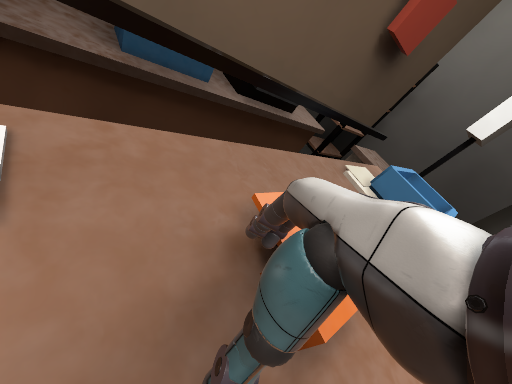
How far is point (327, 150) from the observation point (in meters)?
2.547

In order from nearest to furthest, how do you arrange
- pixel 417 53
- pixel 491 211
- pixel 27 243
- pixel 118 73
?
1. pixel 27 243
2. pixel 417 53
3. pixel 118 73
4. pixel 491 211

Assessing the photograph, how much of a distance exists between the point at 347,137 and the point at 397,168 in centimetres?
228.0

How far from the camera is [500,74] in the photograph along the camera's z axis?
1.836m

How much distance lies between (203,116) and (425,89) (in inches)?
93.27

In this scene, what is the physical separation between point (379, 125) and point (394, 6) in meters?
2.204

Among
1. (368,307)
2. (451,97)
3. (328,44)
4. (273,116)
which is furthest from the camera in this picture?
(451,97)

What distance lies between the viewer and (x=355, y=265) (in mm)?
74

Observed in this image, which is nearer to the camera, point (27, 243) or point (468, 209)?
point (27, 243)

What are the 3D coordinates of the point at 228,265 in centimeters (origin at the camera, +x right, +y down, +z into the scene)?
(-3.7, 9.9, 28.2)

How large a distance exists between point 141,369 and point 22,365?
79 millimetres

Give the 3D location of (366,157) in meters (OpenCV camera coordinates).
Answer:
(1.015, -0.317, 1.916)

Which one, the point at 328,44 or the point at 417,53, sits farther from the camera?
the point at 417,53

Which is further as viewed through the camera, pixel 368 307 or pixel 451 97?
pixel 451 97

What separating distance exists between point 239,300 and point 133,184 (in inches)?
8.18

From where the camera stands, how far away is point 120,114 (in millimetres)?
1165

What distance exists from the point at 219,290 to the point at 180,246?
0.073 meters

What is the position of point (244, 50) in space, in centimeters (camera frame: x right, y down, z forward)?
(-3.0, -36.7, 54.1)

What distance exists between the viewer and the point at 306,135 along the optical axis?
7.109ft

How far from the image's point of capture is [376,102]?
103.0cm

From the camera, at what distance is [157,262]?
0.777 feet

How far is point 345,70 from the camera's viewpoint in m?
0.761

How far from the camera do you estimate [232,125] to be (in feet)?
5.253
